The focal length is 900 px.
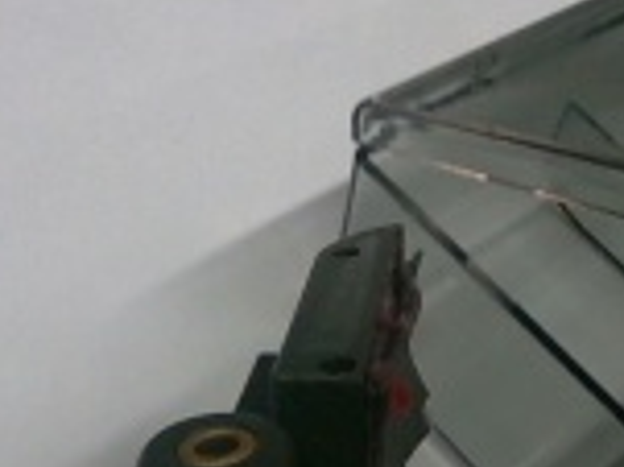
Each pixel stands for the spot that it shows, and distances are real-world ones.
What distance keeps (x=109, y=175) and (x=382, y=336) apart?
0.391 ft

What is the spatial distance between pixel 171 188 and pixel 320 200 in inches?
1.20

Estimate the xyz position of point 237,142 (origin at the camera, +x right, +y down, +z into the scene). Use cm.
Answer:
(-1.5, -2.0, 20.1)

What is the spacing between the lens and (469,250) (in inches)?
7.36

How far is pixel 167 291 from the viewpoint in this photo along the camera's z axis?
0.175 meters

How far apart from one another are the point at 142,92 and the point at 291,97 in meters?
0.033

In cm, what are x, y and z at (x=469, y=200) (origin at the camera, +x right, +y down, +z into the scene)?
(3.5, -0.7, 19.5)

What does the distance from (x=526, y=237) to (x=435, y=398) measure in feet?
0.153

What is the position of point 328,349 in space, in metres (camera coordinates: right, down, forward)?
(0.002, 0.010, 0.080)

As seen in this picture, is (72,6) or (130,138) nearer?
(130,138)

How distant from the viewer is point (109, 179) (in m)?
0.191

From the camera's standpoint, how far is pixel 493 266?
185mm

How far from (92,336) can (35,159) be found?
4.4 cm

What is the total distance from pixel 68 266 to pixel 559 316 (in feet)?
0.317

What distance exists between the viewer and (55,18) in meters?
0.219

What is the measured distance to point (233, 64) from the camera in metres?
0.217

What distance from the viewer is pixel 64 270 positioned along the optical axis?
0.176 m

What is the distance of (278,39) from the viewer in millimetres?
223

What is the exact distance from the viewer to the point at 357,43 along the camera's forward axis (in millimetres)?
226
